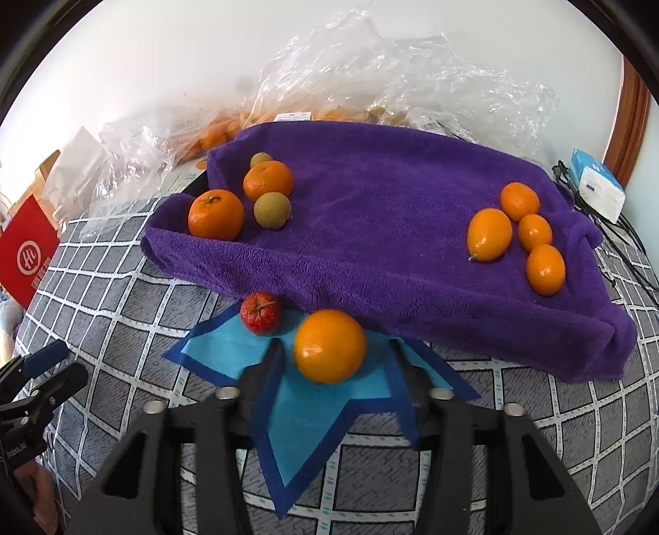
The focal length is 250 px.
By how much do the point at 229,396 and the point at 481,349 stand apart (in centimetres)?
12.0

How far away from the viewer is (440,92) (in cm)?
24.5

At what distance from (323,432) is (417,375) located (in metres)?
0.054

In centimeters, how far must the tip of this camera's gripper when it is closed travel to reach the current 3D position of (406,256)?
7.4

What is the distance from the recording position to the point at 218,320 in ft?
0.453

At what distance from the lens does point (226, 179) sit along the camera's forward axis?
198mm

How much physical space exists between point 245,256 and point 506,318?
130 millimetres

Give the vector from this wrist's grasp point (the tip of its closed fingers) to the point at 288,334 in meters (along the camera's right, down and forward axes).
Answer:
(-0.026, -0.007, 0.003)

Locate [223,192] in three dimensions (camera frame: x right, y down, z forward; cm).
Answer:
(-7.8, -6.1, 15.8)

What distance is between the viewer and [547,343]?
0.095 metres

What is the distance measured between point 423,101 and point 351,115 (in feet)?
0.325

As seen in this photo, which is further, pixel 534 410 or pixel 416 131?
pixel 416 131

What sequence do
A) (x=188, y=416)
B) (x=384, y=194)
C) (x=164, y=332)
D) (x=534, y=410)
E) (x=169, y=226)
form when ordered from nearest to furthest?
(x=188, y=416), (x=534, y=410), (x=164, y=332), (x=169, y=226), (x=384, y=194)

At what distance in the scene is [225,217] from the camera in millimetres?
154

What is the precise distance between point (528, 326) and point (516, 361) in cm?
3.0

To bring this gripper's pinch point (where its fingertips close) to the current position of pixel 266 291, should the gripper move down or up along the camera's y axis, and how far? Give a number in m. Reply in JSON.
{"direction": "up", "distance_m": 0.031}

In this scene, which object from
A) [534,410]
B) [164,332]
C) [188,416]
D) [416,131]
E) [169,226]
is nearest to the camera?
[188,416]

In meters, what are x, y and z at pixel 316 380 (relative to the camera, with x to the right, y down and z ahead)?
(-0.008, 0.044, 0.104)

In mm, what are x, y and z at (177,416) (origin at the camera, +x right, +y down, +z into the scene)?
(-50, 43, 61)

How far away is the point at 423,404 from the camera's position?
0.219 feet

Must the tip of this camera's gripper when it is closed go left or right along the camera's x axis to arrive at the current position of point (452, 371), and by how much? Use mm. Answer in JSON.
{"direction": "right", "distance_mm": 60}

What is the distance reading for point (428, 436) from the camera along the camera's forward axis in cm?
5.5

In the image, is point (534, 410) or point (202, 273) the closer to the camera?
point (534, 410)

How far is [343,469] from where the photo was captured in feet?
0.294

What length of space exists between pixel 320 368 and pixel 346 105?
1.078ft

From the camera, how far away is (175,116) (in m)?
0.260

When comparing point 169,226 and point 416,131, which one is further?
point 416,131
